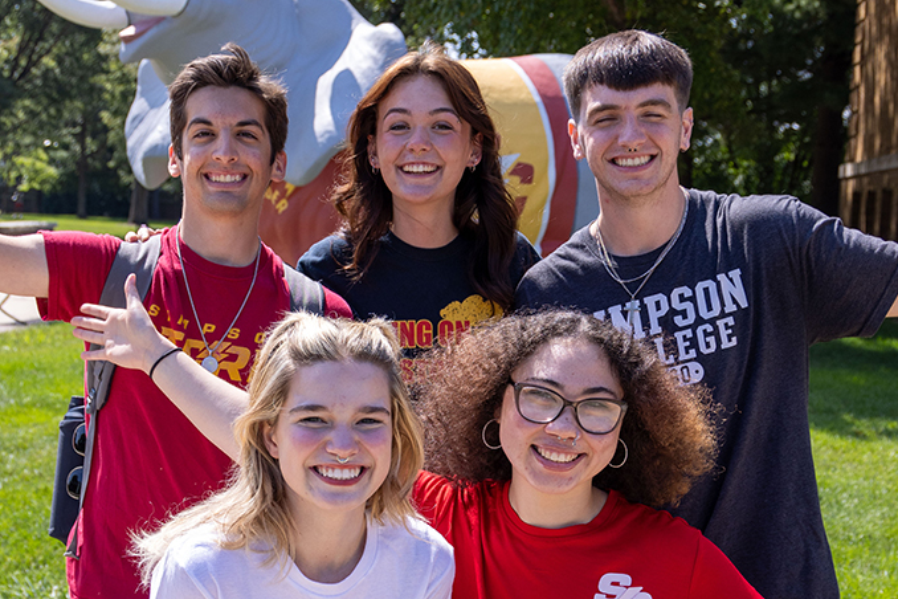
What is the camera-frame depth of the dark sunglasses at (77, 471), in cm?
208.4
